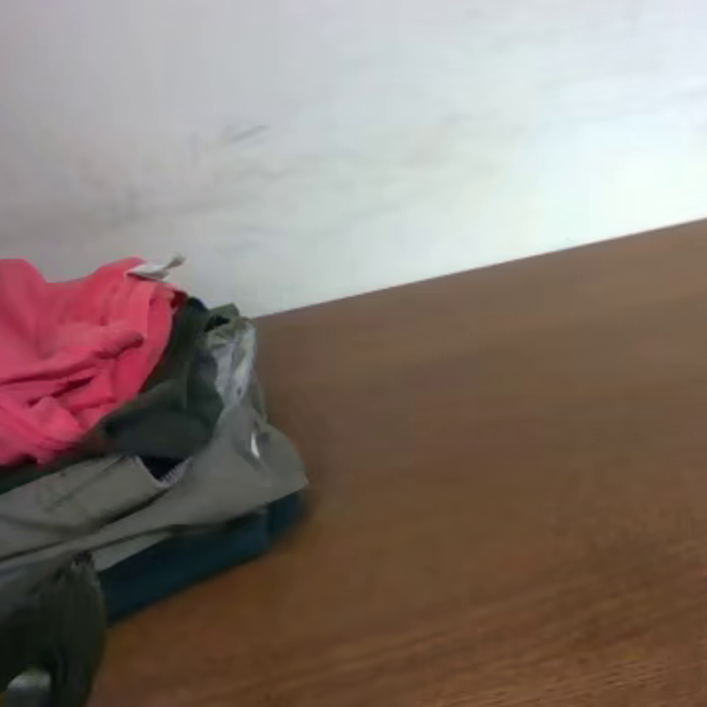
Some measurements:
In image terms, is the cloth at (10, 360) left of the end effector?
yes
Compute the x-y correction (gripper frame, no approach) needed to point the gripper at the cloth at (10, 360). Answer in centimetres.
20.8 cm left; 7.4 cm down
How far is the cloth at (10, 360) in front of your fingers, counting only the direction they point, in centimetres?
21.9 cm
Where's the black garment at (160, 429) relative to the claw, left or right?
left
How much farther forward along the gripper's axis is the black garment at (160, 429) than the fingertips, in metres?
0.194 m
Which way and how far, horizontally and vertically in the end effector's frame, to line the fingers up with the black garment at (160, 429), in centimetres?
12.6 cm left; 9.9 cm down
